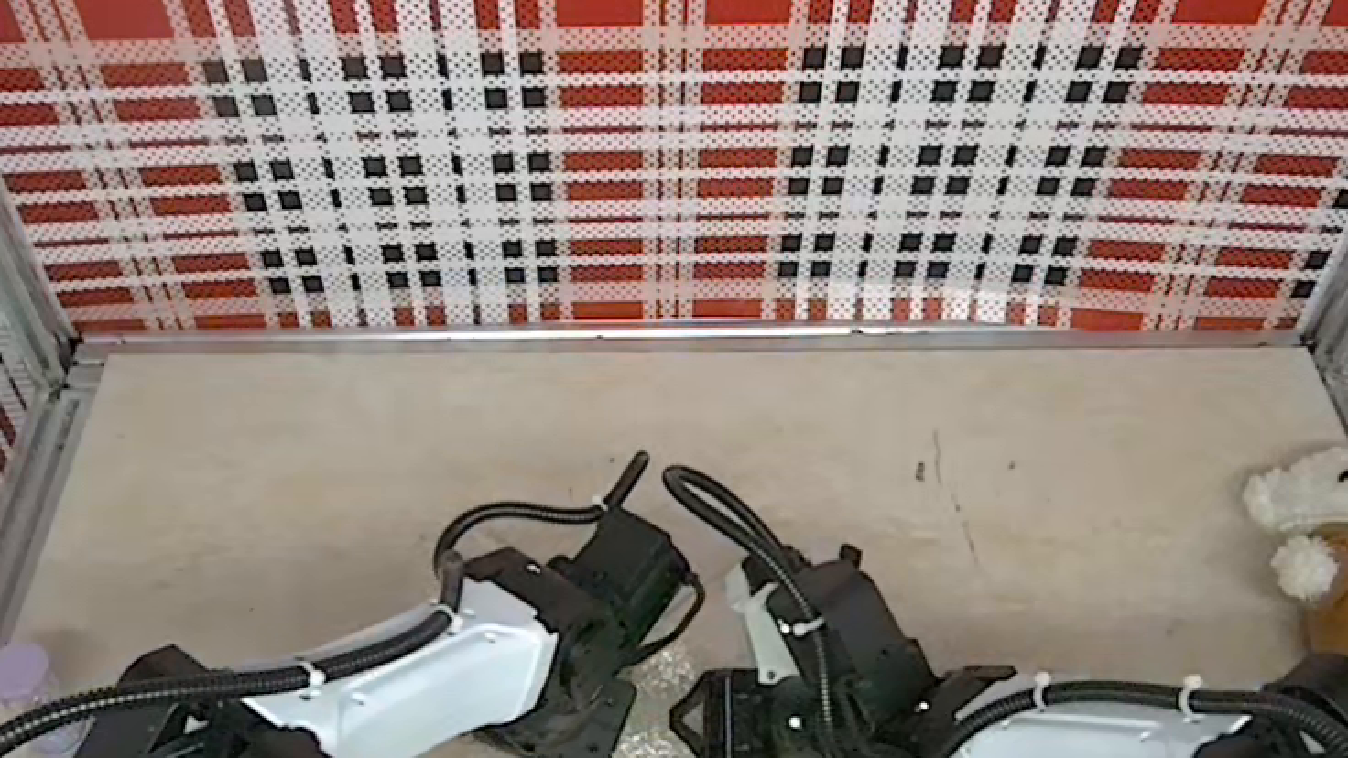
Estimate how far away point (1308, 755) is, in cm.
55.4
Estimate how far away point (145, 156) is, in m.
1.12
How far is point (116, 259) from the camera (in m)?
1.21
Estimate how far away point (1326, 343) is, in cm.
123.9
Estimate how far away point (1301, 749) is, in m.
0.55
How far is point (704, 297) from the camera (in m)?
1.28
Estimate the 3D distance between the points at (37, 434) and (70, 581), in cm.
22.1
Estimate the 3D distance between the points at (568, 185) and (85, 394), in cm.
47.8
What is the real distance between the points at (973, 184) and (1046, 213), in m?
0.08
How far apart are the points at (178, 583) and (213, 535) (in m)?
0.05
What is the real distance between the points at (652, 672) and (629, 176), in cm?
44.5
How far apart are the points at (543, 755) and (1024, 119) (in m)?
0.67
